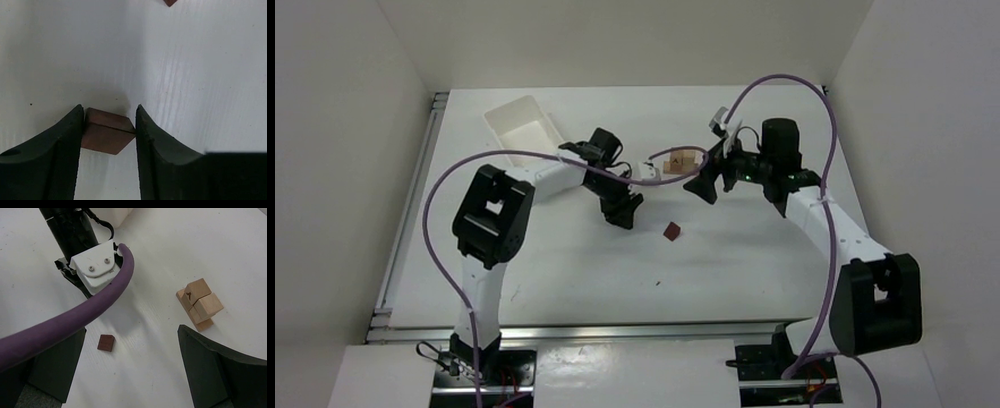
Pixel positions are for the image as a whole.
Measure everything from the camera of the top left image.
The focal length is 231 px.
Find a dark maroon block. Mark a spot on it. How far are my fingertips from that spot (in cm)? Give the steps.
Where the fingertips would meet: pixel (109, 109), depth ≈ 14.9 cm
Dark maroon block: pixel (107, 132), depth ≈ 14.2 cm
Forward = object depth - fingertip depth = 14.2 - 14.9 = -0.7 cm
Right of the fingertips ≈ -0.1 cm
Down from the fingertips ≈ 1.4 cm
Distance = √(forward² + right² + down²) = √((-0.7)² + (-0.1)² + 1.4²) = 1.6 cm
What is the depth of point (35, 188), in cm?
6.1
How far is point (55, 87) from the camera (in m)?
0.146
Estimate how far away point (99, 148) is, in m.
0.152
